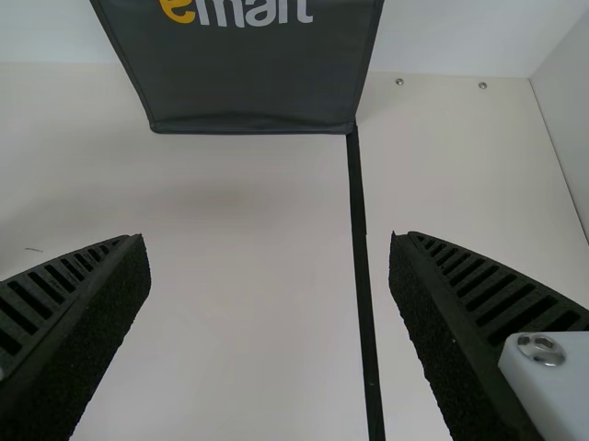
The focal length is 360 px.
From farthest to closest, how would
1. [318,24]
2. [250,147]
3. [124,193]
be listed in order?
1. [250,147]
2. [124,193]
3. [318,24]

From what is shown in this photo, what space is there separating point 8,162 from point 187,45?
0.32m

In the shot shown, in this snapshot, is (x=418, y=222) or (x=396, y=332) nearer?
(x=396, y=332)

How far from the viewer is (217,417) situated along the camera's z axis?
1.237 ft

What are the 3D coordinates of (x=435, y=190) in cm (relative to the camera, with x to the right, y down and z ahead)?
(19.8, -4.2, 50.8)

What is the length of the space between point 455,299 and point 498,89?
0.64m

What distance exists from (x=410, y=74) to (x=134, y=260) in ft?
2.00

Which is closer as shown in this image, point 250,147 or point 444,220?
point 444,220

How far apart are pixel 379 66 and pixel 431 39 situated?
86 mm

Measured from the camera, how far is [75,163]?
50.1cm

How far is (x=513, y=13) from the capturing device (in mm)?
509

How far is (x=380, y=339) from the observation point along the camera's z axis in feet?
1.38

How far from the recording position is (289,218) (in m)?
0.48

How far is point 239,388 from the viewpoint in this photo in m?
0.39

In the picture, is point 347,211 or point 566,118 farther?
point 566,118

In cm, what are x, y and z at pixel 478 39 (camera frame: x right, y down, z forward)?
(27.9, -27.6, 54.7)

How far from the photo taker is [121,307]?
0.10 metres

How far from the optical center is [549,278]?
0.46 metres

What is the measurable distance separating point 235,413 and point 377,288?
8.48 inches

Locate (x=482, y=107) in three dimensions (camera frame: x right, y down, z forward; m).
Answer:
(0.303, -0.184, 0.580)

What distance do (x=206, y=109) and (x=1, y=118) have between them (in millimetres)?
317

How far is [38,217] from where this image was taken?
46.4cm

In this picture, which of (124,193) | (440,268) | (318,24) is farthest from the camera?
(124,193)
